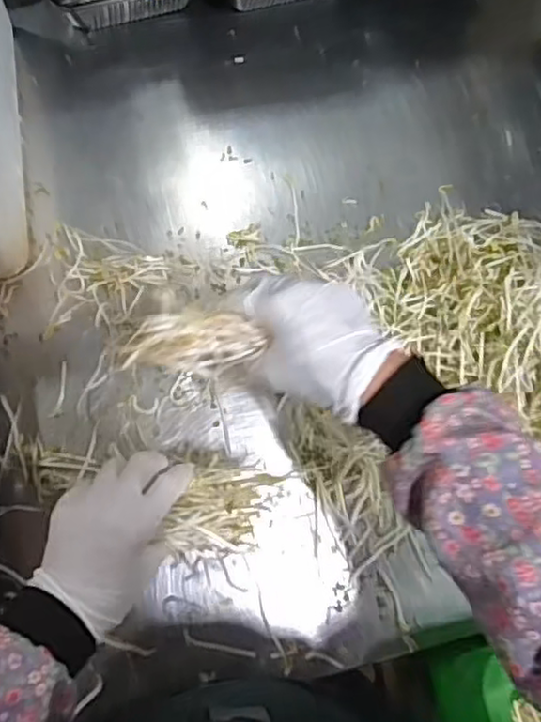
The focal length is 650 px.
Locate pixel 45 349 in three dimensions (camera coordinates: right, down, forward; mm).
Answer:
(-213, -12, 599)

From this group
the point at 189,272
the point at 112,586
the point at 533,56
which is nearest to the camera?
the point at 112,586

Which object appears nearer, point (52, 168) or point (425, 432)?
point (425, 432)

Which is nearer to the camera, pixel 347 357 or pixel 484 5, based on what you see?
pixel 347 357

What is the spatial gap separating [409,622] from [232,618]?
0.148 meters

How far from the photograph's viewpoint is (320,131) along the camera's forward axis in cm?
68.5

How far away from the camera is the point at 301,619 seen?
23.40 inches

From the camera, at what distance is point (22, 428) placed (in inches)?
23.00

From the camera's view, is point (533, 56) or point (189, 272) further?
point (533, 56)

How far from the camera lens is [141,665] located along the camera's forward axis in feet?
1.853

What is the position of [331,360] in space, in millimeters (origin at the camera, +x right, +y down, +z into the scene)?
(37, -3, 431)

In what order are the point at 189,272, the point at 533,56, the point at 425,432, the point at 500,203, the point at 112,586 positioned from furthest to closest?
the point at 533,56
the point at 500,203
the point at 189,272
the point at 112,586
the point at 425,432

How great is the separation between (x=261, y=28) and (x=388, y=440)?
0.516 meters

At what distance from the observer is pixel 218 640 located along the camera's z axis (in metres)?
0.583

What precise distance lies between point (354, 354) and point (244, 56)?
0.433 metres

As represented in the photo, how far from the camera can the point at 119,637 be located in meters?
0.568

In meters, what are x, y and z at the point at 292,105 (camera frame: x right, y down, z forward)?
(0.025, -0.282, 0.685)

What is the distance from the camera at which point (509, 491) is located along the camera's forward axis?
0.394 metres

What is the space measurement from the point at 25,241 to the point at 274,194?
25.7 cm

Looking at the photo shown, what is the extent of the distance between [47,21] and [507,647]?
28.02 inches

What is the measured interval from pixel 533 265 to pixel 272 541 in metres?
0.361

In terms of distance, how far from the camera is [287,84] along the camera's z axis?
2.261ft

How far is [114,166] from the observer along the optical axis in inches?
25.41
